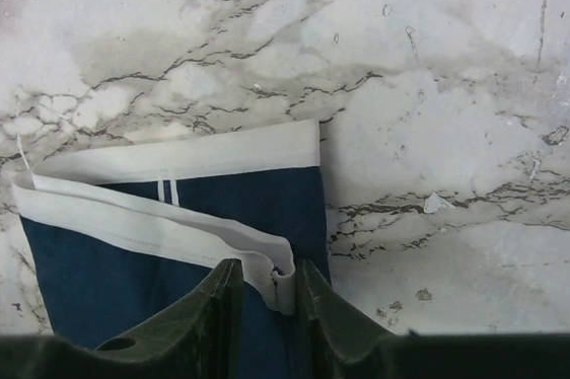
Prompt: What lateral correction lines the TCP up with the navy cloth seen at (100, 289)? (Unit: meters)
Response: 0.080 m left

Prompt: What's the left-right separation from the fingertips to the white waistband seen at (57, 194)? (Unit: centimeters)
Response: 9.3 cm left

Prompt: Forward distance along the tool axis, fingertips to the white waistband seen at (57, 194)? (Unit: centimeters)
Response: roughly 3.7 cm

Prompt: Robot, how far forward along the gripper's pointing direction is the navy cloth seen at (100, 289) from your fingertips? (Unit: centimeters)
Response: roughly 1.2 cm

